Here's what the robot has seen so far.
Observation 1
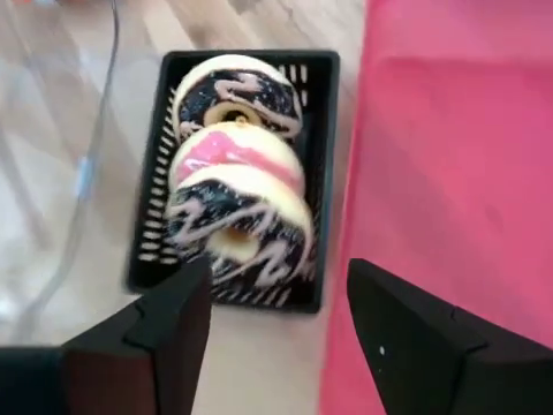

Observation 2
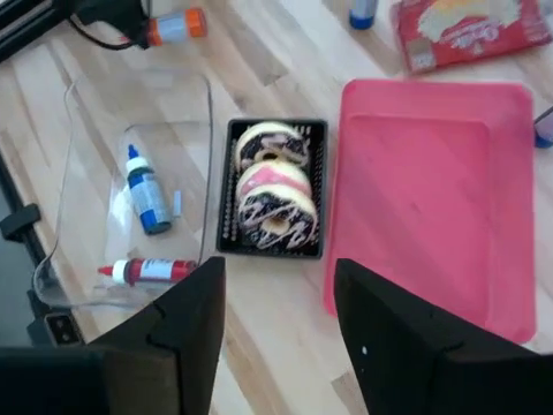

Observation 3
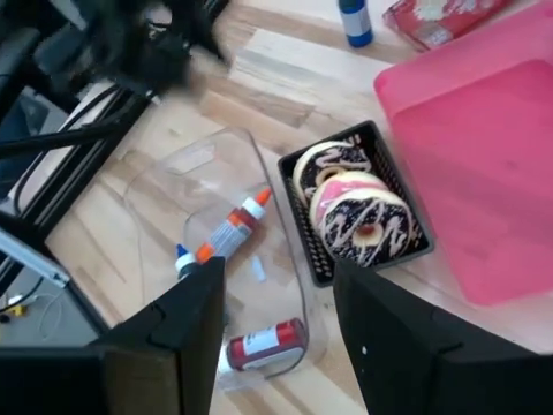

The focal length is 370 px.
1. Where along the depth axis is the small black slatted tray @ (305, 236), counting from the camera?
39.2 cm
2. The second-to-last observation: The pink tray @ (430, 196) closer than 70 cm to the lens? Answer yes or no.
yes
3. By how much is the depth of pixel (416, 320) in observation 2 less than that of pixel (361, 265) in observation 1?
3.2 cm
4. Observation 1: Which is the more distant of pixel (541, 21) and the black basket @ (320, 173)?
pixel (541, 21)
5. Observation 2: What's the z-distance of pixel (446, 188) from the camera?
44.5 cm
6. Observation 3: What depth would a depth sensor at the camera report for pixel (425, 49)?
46.8 cm
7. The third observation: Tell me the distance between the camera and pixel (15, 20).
81.5 cm
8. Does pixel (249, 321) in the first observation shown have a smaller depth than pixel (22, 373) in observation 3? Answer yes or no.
no
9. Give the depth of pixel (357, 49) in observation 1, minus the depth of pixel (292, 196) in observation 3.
-12.6 cm
